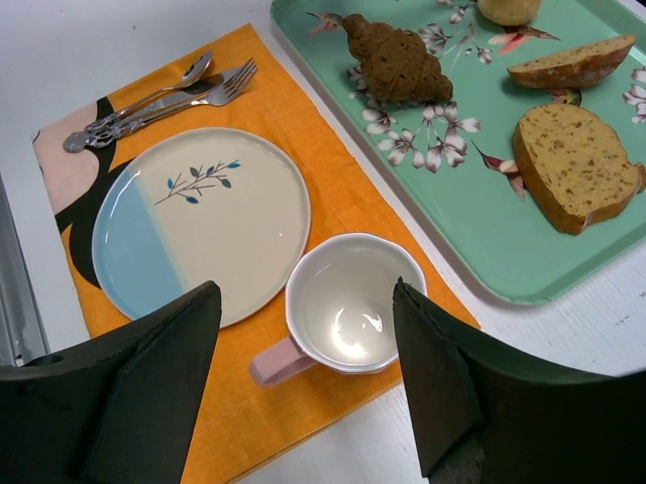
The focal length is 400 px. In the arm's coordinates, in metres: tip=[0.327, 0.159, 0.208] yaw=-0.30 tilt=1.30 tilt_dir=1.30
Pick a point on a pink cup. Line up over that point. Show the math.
Pink cup: pixel (347, 303)
Where the gripper would land: (333, 355)
Offset right in the picture ~ 0.011 m
Offset up in the picture ~ 0.042 m
Picture right, in the arm's axes = (cos(yaw), sin(yaw)) = (cos(-0.30), sin(-0.30)) = (0.955, -0.296)
Picture up, in the arm's axes = (-sin(yaw), cos(yaw)) = (0.296, 0.955)
Move = offset right * picture right + offset up * picture up = 0.011 * (0.955, -0.296) + 0.042 * (0.296, 0.955) = (0.023, 0.037) m
New position = tip + move = (0.327, 0.159) + (0.023, 0.037) = (0.350, 0.196) m
Distance to move = sqrt(0.023**2 + 0.037**2) = 0.044 m
Already lined up (within 0.02 m)? 0.044 >= 0.02, so no
